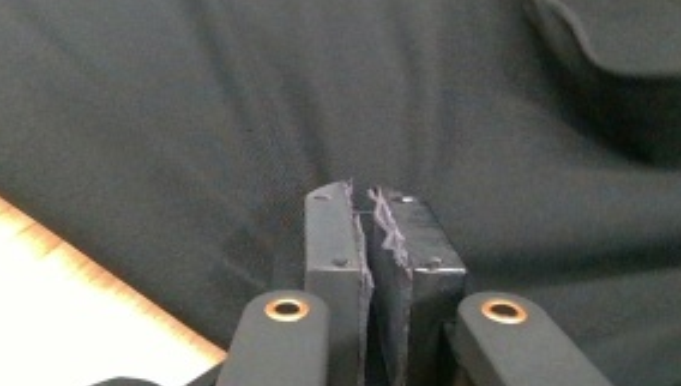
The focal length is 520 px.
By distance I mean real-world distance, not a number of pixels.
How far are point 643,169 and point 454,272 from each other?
0.119 m

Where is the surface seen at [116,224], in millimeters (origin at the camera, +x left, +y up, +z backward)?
(59, -8, -134)

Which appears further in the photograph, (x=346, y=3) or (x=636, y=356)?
(x=346, y=3)

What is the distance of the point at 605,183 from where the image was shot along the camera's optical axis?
15.9 cm

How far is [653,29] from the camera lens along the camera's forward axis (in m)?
0.197

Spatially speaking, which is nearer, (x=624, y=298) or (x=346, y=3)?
(x=624, y=298)

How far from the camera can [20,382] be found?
0.107 metres

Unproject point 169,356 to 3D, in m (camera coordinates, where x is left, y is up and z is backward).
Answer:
(0.040, -0.038, -0.116)

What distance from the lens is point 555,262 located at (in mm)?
132

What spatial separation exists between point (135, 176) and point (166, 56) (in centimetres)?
4.6

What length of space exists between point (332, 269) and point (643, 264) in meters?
0.102

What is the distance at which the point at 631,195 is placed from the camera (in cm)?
15.4

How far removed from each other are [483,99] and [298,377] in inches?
5.55

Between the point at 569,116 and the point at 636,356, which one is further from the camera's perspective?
the point at 569,116

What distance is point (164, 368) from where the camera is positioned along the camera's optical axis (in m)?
0.114

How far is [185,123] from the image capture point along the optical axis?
15.5cm

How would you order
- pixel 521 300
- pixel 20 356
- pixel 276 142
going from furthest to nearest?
1. pixel 276 142
2. pixel 20 356
3. pixel 521 300

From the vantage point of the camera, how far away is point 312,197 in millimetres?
113

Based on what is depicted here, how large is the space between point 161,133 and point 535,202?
110mm

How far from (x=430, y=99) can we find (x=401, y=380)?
109 mm

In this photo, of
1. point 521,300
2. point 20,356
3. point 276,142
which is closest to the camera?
point 521,300

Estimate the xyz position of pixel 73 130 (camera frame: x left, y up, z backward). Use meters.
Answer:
(0.077, 0.018, -0.147)

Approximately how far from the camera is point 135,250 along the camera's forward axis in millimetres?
131
